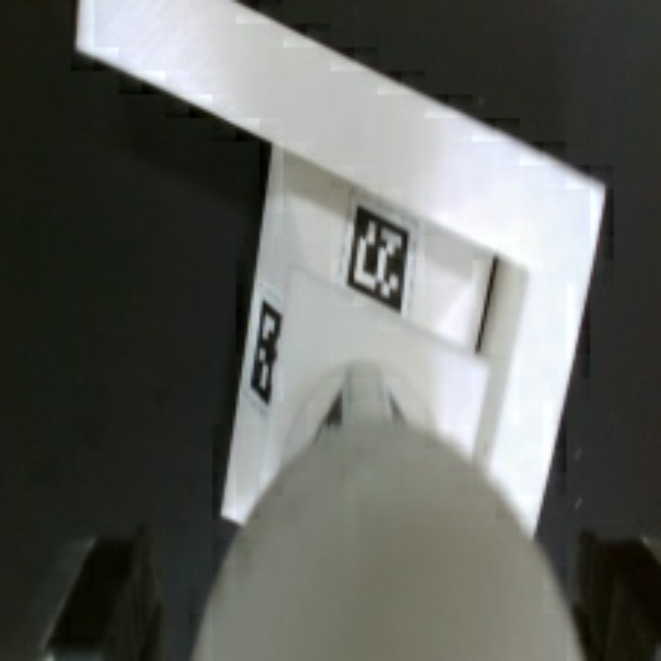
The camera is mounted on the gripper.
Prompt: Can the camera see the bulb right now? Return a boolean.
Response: true

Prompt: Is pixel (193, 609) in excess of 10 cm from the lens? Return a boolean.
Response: true

